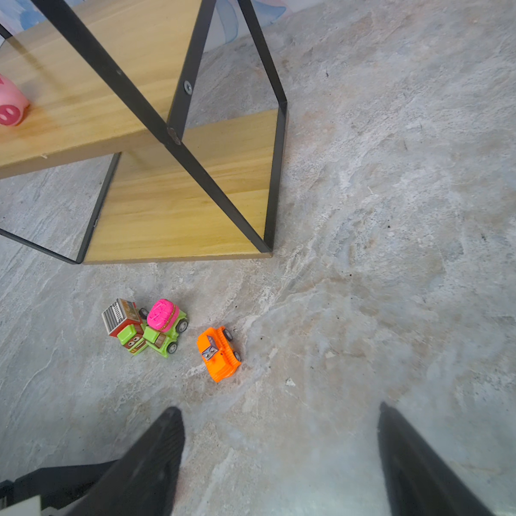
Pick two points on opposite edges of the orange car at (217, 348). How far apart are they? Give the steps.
Physical span ≈ 4.6 cm
Edge pixels: (209, 328), (229, 375)
Span in the image = √((229 − 209)² + (375 − 328)²) = 51 px
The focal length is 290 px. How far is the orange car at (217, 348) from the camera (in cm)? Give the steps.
Distance from the camera = focal length × physical span / span in the image = 290 × 4.6 / 51 = 26.2 cm
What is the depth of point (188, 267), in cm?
35.1
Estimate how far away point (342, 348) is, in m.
0.256
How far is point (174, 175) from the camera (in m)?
0.403
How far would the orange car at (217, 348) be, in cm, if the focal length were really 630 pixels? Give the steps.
Distance from the camera = focal length × physical span / span in the image = 630 × 4.6 / 51 = 56.8 cm
